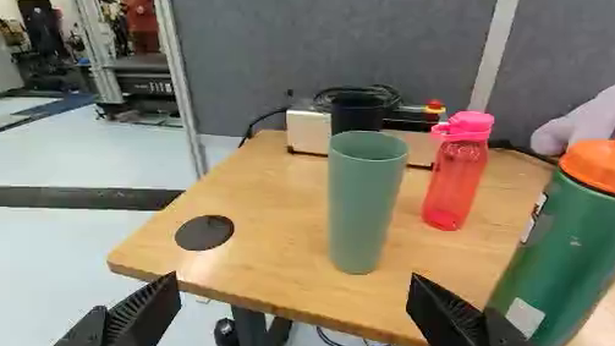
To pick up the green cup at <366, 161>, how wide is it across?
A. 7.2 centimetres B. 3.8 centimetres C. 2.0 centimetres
A. 7.2 centimetres
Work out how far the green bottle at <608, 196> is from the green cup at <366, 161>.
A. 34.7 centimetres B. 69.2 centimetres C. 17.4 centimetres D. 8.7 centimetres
C. 17.4 centimetres
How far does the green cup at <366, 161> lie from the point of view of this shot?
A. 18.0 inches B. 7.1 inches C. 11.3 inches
C. 11.3 inches
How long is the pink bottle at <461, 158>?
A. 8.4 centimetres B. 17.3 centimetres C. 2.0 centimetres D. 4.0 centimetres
B. 17.3 centimetres
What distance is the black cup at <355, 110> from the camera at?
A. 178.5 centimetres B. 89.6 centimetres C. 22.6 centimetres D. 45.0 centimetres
D. 45.0 centimetres
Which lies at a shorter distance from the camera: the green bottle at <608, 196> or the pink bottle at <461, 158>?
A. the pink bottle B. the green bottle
B. the green bottle
